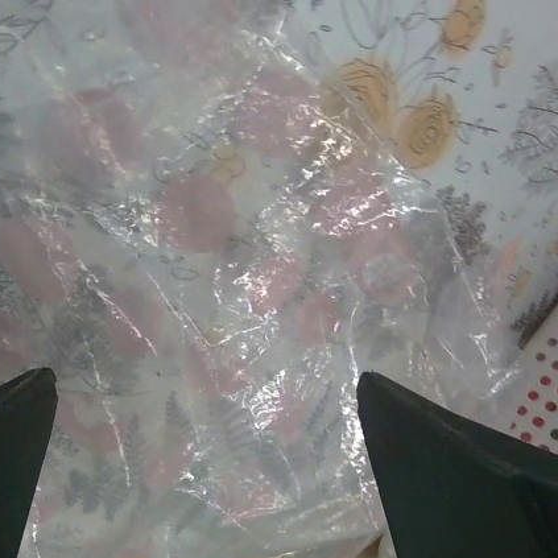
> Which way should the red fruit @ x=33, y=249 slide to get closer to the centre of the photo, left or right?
right
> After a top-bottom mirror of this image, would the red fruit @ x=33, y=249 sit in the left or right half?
left
